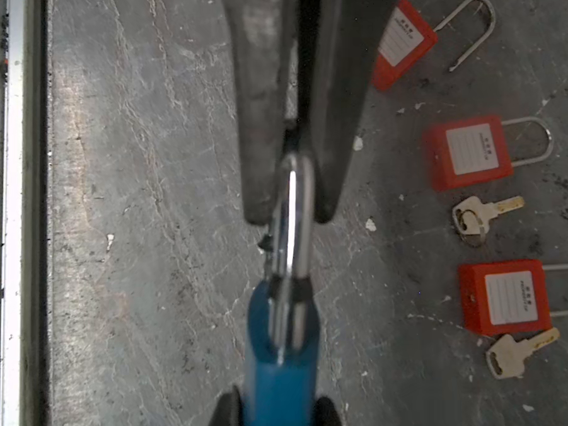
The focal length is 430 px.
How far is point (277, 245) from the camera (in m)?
0.074
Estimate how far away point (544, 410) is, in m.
0.268
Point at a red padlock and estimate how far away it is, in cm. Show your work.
Position in the image: (466, 145)
Opposite edges: (483, 116), (495, 178)
Size in pixels = sqrt((495 - 483)^2 + (178 - 116)^2) = 63 px
Actual size: about 3.8 cm
Distance from the camera = focal length * actual size / size in pixels = 430 * 3.8 / 63 = 25.9 cm
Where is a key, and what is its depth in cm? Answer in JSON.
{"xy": [509, 353], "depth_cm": 26.9}
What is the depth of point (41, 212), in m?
0.257
